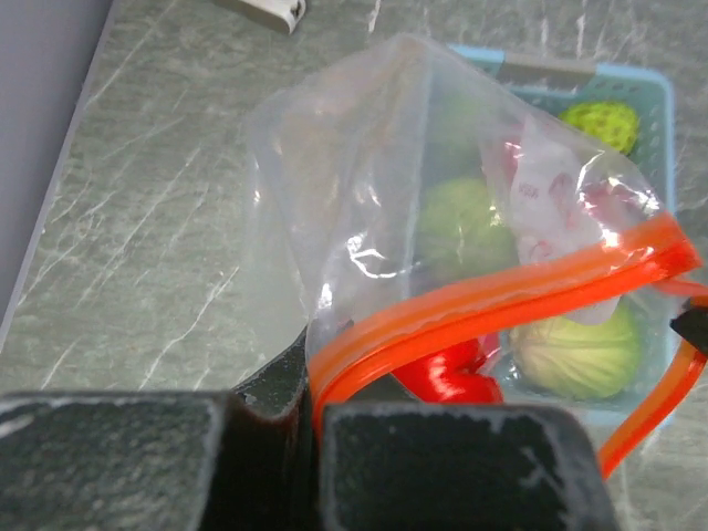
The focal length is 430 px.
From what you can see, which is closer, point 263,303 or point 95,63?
point 263,303

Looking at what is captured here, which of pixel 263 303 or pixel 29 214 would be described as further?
pixel 29 214

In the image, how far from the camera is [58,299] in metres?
0.41

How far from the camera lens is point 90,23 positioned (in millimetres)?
473

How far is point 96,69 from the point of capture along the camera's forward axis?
1.487 feet

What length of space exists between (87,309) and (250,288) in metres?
0.16

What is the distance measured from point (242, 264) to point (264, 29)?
0.847 ft

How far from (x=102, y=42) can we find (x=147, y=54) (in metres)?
0.05

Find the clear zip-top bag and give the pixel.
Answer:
(365, 188)

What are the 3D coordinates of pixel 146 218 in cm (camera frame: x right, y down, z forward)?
(-20.3, -4.9, 42.4)

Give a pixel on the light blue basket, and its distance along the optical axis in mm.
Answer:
[636, 75], 364 mm

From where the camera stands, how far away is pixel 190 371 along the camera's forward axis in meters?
0.40

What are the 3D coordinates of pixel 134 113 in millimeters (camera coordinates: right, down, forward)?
(-226, -160, 444)

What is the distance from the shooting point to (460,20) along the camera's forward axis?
46.6 cm

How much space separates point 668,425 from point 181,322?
1.512 feet

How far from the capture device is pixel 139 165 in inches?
17.09

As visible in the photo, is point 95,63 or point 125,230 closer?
point 125,230

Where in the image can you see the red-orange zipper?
(499, 293)

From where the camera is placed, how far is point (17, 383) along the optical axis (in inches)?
15.62

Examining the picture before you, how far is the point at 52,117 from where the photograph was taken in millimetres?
447
